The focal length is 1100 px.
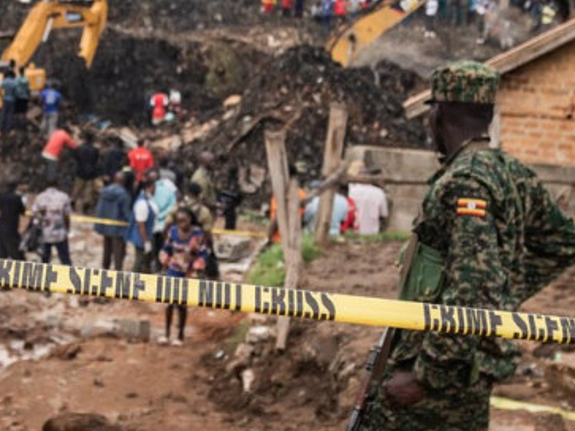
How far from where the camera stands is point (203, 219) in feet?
38.7

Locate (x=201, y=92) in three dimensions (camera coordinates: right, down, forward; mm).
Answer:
(-2375, -3403, 30762)

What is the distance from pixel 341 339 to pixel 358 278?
2974 mm

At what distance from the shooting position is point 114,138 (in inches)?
1001

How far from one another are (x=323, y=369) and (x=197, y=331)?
4.16 metres

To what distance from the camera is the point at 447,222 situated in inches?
152

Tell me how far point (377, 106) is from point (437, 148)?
23.0 metres

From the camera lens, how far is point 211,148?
24.6 meters

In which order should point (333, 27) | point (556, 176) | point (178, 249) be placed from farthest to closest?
1. point (333, 27)
2. point (556, 176)
3. point (178, 249)

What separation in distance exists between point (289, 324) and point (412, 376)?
6270 mm

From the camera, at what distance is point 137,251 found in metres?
14.6

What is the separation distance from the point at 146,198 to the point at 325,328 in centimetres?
548

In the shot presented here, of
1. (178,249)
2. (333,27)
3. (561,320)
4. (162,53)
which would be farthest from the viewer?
(333,27)

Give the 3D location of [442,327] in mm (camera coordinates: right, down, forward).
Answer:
(449, 334, 3456)

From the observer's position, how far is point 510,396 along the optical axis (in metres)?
7.24

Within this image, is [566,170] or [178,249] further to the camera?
[566,170]

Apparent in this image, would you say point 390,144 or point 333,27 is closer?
point 390,144

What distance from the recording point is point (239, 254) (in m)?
18.0

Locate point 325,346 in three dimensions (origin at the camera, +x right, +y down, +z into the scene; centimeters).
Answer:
(29, 106, 919)

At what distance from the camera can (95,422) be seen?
6001mm

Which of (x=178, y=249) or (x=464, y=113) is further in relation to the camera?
(x=178, y=249)

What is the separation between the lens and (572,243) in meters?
4.13

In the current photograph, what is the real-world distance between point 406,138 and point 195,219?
15.0m
